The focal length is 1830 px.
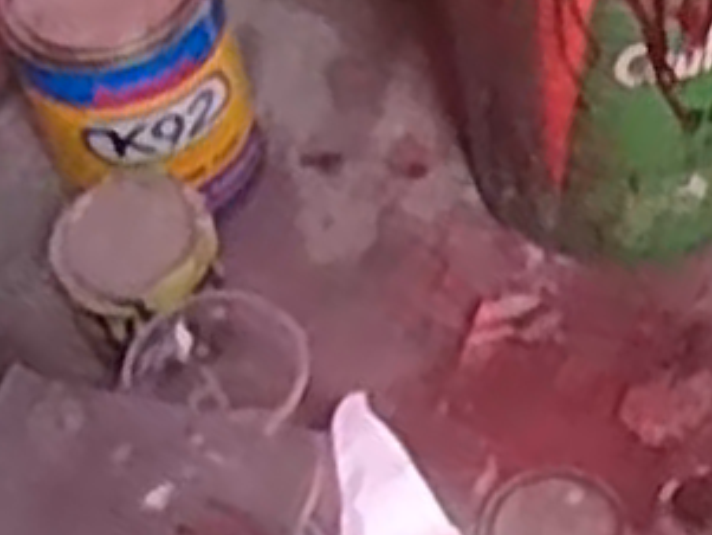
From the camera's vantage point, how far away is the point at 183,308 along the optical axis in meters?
0.832

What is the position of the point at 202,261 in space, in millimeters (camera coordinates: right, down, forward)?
(-71, -3, 851)

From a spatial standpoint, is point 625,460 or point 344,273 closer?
point 625,460

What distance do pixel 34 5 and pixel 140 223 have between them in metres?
0.121

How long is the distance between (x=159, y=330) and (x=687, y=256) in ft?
0.870

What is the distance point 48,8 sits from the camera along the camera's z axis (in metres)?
0.879

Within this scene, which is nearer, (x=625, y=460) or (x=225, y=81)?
(x=625, y=460)

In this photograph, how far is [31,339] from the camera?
3.146 ft

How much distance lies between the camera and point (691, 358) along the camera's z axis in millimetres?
858

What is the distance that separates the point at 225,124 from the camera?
0.942 m

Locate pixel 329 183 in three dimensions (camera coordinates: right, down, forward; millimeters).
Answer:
(-14, -44, 960)

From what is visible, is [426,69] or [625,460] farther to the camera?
[426,69]

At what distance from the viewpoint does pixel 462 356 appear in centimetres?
86.5

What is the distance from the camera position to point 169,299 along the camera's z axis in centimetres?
84.5

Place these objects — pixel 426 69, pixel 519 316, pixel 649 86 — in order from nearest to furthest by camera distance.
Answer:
pixel 649 86
pixel 519 316
pixel 426 69

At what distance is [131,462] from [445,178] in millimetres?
380

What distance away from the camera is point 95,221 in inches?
33.93

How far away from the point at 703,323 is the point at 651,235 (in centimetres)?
4.9

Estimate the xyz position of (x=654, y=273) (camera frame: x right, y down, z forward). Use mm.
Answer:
(146, 3, 888)

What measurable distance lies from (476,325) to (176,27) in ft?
0.656

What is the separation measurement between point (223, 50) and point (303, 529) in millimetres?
368

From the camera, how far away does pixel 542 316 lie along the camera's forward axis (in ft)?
2.881

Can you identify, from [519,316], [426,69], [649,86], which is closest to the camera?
[649,86]
